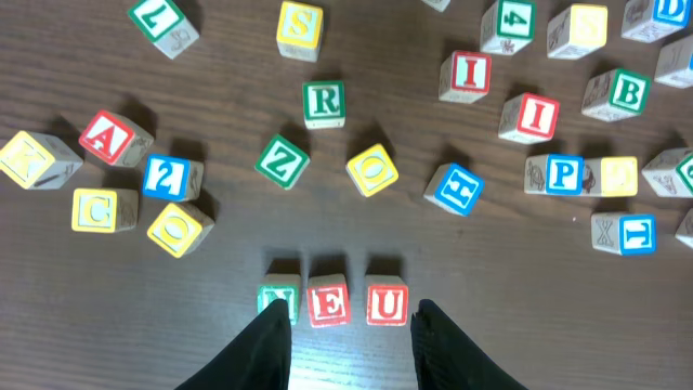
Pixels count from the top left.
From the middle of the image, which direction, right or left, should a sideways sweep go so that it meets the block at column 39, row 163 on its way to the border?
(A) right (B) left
B
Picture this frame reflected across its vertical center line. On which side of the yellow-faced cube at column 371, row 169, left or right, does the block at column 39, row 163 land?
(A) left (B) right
B
